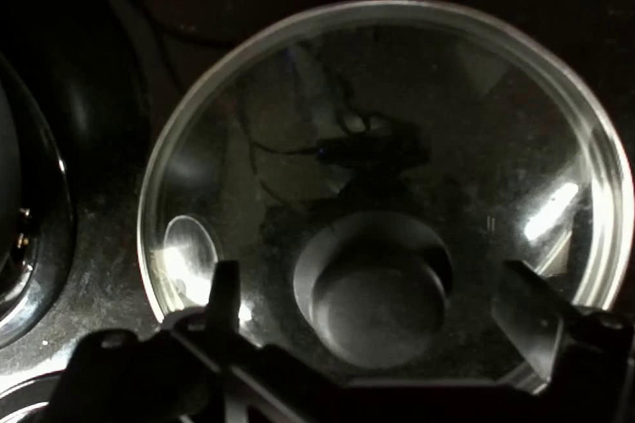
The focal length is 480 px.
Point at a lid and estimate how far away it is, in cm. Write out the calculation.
Pixel: (389, 154)
Edge pixels: (144, 184), (632, 193)
Size in pixels = sqrt((632 - 144)^2 + (193 - 184)^2) = 488 px
Actual size: about 20.2 cm
Distance = focal length * actual size / size in pixels = 480 * 20.2 / 488 = 19.9 cm
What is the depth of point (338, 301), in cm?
14.5
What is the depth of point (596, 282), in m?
0.20
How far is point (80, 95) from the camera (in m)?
0.20
